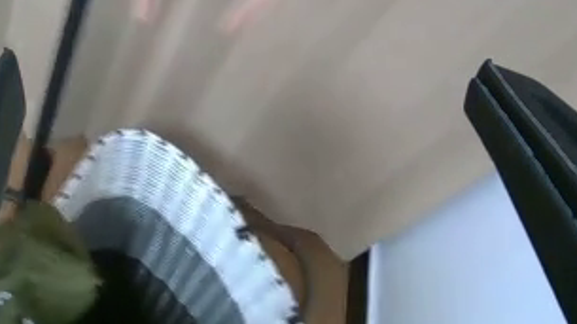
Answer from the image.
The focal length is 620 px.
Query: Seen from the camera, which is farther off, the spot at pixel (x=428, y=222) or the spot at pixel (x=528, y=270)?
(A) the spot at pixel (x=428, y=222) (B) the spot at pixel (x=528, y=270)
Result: A
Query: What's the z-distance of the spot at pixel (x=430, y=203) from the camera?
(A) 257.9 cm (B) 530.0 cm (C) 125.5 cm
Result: C
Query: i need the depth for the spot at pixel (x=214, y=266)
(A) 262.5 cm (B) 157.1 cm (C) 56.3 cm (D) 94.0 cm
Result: D
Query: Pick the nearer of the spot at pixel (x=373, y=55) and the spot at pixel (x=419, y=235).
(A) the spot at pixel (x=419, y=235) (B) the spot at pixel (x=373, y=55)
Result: B
